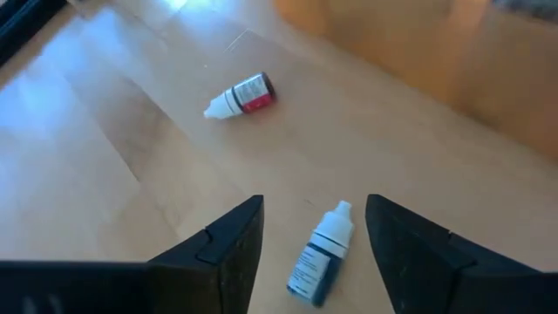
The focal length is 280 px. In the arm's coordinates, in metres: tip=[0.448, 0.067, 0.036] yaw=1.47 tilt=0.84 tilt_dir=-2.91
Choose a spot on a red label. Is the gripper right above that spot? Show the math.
Red label: pixel (242, 96)
Where the gripper would land: (323, 223)
Offset right in the image ≈ -0.044 m
Offset up in the image ≈ 0.082 m
Image right, in the arm's axes = (cos(yaw), sin(yaw)) = (cos(1.47), sin(1.47)) = (0.101, 0.995)
Image up, in the arm's axes = (-sin(yaw), cos(yaw)) = (-0.995, 0.101)
Move = offset right × image right + offset up × image up = -0.044 × (0.101, 0.995) + 0.082 × (-0.995, 0.101) = (-0.086, -0.035) m
Target = tip + move = (0.448, 0.067) + (-0.086, -0.035) = (0.362, 0.032) m
Length of the move = √((-0.086)² + (-0.035)²) = 0.093 m
Lined up (within 0.02 m)? 0.093 ≥ 0.02, so no
